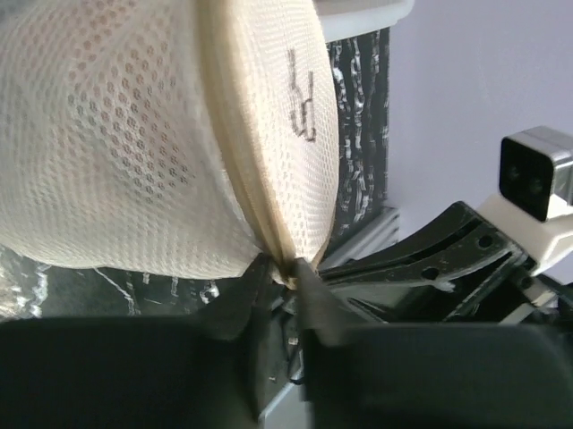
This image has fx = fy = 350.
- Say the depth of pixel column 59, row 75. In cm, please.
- approx. 11.9 cm
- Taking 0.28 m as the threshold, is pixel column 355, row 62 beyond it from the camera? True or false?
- true
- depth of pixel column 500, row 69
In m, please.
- approx. 0.537 m
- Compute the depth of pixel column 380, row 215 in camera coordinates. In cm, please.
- approx. 68.8 cm
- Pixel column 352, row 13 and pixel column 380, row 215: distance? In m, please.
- approx. 0.466 m
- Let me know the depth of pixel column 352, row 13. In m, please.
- approx. 0.269 m
